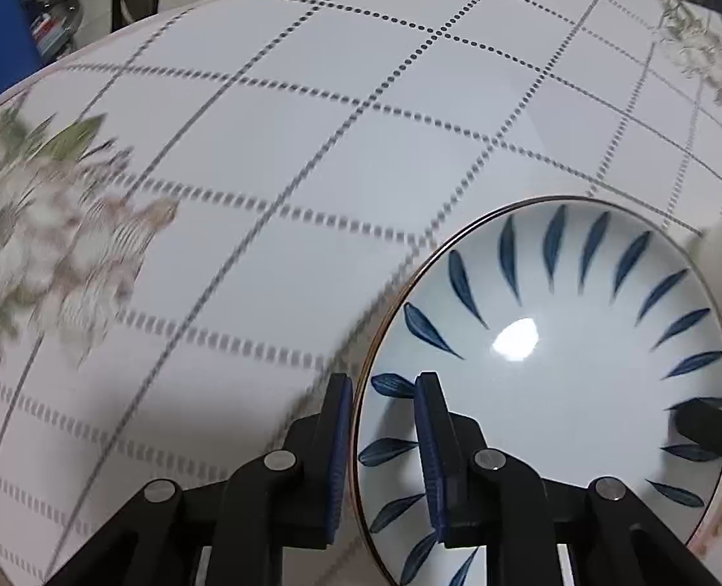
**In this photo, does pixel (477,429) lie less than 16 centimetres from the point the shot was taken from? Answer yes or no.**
yes

